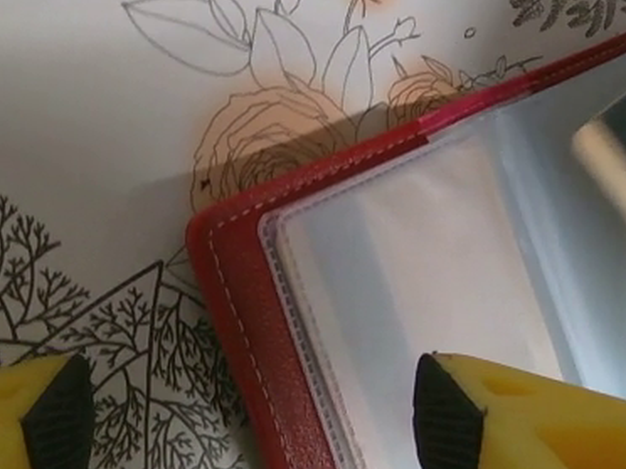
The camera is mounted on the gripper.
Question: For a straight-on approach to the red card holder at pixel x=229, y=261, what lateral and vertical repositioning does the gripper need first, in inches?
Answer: Left by 0.1 inches, then up by 0.3 inches

